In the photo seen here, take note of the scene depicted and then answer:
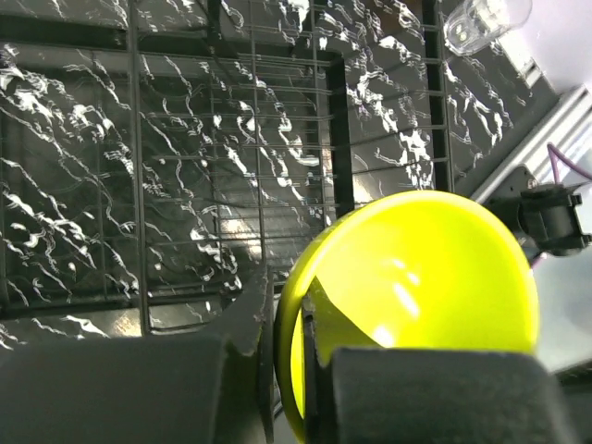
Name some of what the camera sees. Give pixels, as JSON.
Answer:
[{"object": "clear glass", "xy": [486, 20]}]

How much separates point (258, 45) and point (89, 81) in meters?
0.21

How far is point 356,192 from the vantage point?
0.50 m

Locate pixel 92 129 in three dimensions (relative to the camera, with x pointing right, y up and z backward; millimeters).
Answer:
(-234, 109, -409)

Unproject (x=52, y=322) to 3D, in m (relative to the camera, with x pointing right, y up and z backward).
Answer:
(-0.266, -0.105, -0.387)

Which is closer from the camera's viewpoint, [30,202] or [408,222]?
[408,222]

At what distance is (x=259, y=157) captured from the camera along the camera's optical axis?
1.507 feet

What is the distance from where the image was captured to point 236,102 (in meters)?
0.46

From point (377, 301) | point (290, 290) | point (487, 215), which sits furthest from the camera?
point (377, 301)

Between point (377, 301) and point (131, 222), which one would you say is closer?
point (377, 301)

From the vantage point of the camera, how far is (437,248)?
15.4 centimetres

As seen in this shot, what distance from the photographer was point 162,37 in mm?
433

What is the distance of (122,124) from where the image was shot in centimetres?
41.8

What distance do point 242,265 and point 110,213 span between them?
16.4cm

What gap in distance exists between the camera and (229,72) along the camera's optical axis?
0.46 metres

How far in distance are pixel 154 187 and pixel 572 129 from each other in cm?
68.8

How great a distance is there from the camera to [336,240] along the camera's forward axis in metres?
0.12

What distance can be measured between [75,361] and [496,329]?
160 mm
